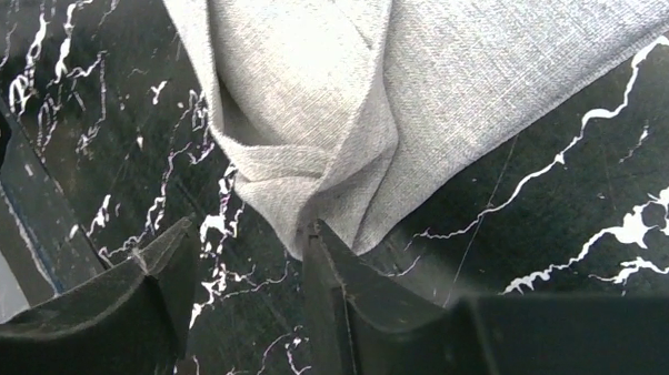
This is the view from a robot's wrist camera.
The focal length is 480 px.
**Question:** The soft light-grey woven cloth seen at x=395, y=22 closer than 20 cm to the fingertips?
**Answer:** Yes

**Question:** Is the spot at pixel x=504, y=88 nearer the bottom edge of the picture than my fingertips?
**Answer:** No

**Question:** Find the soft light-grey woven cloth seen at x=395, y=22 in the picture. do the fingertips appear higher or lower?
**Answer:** Lower

